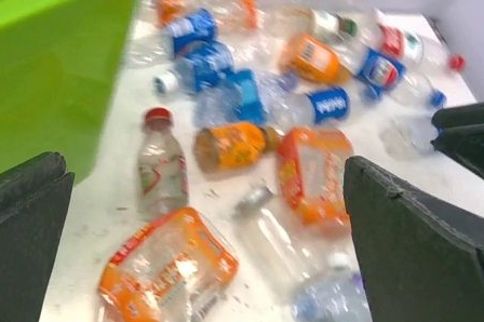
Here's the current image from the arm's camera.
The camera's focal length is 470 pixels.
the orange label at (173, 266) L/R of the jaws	Left
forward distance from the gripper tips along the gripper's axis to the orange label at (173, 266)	11 centimeters
